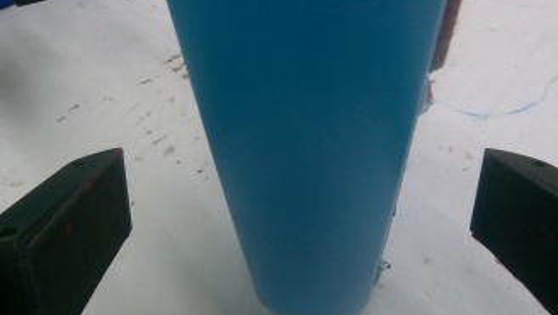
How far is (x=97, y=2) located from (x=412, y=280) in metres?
0.322

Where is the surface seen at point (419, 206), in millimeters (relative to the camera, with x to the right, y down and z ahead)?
(60, 21, 163)

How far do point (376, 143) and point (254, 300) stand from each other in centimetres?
9.7

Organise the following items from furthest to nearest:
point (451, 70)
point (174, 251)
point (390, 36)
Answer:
point (451, 70) → point (174, 251) → point (390, 36)

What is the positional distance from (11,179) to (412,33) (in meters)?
0.216

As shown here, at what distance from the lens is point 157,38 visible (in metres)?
0.265

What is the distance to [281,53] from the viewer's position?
0.177 feet

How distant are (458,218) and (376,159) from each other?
0.106 metres

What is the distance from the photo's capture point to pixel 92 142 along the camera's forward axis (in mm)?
204

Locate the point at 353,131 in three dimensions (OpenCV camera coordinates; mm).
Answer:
(13, -4, 65)

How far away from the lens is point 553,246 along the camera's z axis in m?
0.075

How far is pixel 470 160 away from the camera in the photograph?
0.177 metres

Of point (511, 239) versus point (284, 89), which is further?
point (511, 239)

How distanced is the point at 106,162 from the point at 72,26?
26.6 cm

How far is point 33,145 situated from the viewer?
20.7 centimetres

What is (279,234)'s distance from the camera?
8.9 centimetres

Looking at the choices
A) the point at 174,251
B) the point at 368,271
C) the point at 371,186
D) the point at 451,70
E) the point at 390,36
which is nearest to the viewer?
the point at 390,36

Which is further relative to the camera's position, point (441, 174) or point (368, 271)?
point (441, 174)

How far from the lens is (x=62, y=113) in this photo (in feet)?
0.730

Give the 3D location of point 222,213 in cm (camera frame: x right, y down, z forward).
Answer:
(-2.6, 2.5, 16.8)

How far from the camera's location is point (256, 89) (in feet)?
0.196

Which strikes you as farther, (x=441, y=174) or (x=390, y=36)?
(x=441, y=174)

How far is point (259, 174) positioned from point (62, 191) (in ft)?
0.124
